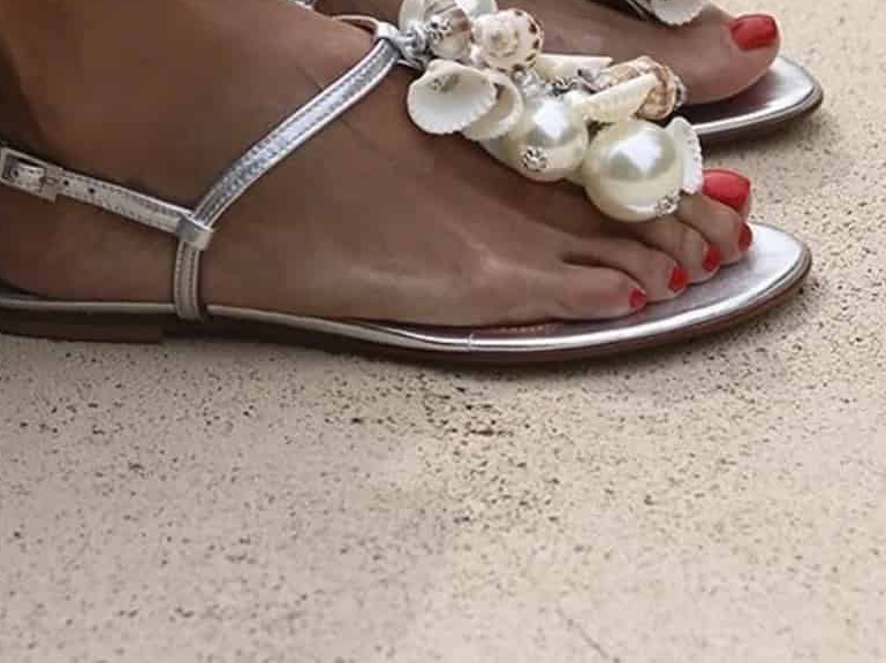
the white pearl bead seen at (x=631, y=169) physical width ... 29 mm
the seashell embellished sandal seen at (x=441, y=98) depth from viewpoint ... 1121 mm
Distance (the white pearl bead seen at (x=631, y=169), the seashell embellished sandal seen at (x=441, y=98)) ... 58 mm
